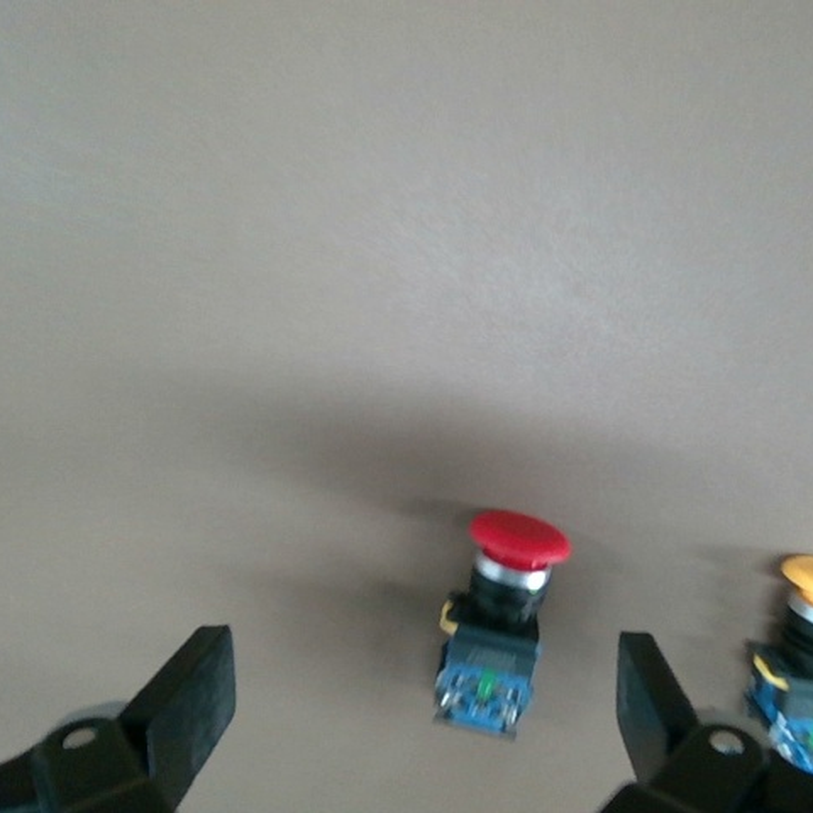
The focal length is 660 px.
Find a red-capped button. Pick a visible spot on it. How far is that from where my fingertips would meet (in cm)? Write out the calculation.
Where the fingertips would meet: pixel (431, 647), depth ≈ 16.4 cm
Red-capped button: pixel (517, 541), depth ≈ 24.7 cm
Forward = object depth - fingertip depth = 24.7 - 16.4 = 8.3 cm
Right of the fingertips ≈ 2.7 cm
Down from the fingertips ≈ -1.0 cm
Distance = sqrt(forward^2 + right^2 + down^2) = sqrt(8.3^2 + 2.7^2 + (-1.0)^2) = 8.8 cm
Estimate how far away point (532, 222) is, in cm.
25.7
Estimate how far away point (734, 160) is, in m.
0.254
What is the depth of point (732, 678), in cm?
27.3
